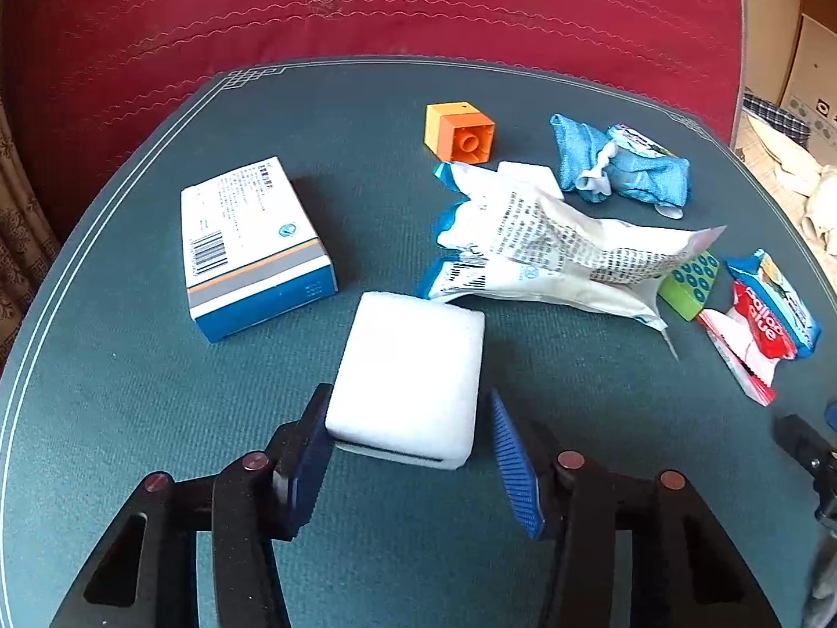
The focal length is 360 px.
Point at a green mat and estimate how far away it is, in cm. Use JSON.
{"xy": [122, 383], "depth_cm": 12.2}
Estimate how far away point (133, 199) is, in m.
0.201
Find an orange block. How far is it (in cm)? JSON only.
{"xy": [460, 132], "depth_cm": 21.2}
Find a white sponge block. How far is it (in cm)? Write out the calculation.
Pixel: (410, 375)
Opposite edges: (340, 366), (477, 393)
Span in the image = √((477 - 340)² + (393 - 366)²) = 140 px
Actual span ≈ 4.3 cm
Depth = focal length × actual span / span in the image = 360 × 4.3 / 140 = 11.1 cm
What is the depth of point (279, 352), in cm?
14.1
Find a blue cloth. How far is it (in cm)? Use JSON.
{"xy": [616, 159], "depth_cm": 20.1}
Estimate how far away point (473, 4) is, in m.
0.412
